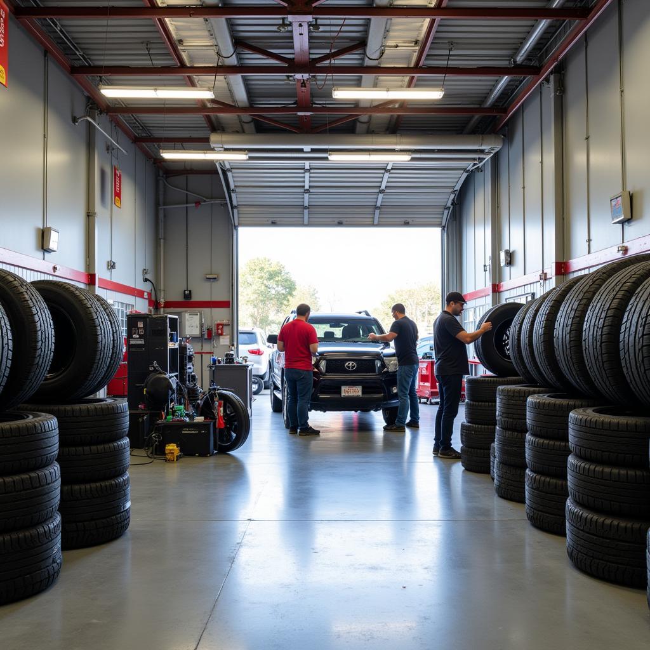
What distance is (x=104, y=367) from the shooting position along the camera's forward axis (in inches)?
162

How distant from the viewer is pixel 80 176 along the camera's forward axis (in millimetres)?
11078

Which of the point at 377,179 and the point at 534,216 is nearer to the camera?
the point at 534,216

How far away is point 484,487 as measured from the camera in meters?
5.15

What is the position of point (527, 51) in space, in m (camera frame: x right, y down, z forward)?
(3.20, -4.32, 9.96)

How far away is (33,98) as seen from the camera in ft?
29.9

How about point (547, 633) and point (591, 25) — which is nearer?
point (547, 633)

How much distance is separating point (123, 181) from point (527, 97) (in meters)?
8.31

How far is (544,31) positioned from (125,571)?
941 centimetres

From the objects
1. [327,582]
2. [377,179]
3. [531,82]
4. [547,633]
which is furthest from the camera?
[377,179]

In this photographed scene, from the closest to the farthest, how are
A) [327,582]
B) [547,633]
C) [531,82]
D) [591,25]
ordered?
[547,633], [327,582], [591,25], [531,82]

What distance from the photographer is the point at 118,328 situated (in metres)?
4.33

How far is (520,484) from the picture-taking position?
4.65 meters

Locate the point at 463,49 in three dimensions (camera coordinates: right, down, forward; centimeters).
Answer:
(218, -436, 998)

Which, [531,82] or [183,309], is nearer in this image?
[531,82]

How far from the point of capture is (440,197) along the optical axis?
1584 cm

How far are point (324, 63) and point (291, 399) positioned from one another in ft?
19.0

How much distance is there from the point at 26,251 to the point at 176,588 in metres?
7.17

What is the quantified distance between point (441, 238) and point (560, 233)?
23.9 ft

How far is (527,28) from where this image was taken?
30.6ft

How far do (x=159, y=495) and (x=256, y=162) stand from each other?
396 inches

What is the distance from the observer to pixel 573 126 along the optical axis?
30.9 feet

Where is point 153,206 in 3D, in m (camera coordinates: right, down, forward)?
(-4.36, -3.01, 16.06)
